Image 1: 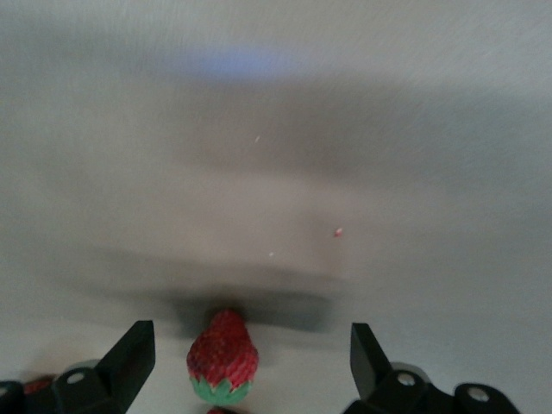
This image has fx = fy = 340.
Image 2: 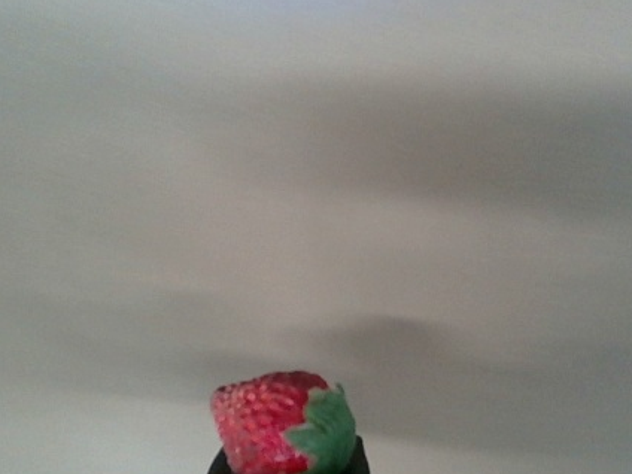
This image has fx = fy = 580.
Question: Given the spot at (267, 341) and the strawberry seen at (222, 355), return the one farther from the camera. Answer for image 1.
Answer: the spot at (267, 341)

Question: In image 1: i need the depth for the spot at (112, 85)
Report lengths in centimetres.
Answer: 11.8cm

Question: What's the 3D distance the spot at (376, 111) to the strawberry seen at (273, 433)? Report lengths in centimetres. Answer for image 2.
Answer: 9.3cm

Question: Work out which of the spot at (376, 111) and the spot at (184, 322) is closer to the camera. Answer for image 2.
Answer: the spot at (376, 111)

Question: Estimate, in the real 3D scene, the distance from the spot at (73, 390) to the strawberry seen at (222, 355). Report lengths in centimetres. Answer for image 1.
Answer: 5.8cm

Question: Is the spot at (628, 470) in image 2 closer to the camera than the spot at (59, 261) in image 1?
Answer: no

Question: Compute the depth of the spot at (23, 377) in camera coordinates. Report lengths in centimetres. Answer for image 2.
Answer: 21.8cm

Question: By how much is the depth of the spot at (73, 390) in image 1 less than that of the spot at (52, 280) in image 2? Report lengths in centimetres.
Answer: 10.4cm

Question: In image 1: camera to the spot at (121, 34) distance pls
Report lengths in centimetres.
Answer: 11.2cm

